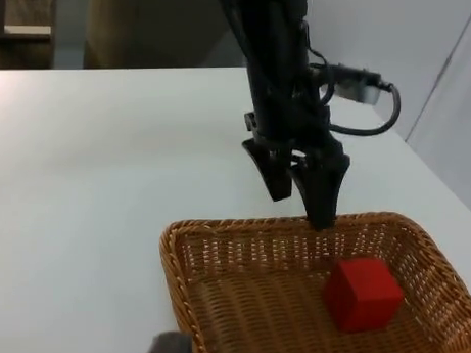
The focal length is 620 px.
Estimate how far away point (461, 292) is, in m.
0.616
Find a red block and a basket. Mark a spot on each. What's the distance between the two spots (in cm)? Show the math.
Red block: pixel (364, 296), depth ≈ 57.6 cm
Basket: pixel (245, 279), depth ≈ 63.3 cm
Difference in the image plane ≈ 10.6 cm
Depth difference = 63.3 − 57.6 = 5.7 cm
Straight-line distance = √(difference in the image plane² + depth difference²) = √(10.6² + 5.7²) = 12.0 cm
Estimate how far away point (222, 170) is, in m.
0.780
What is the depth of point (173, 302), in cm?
53.6
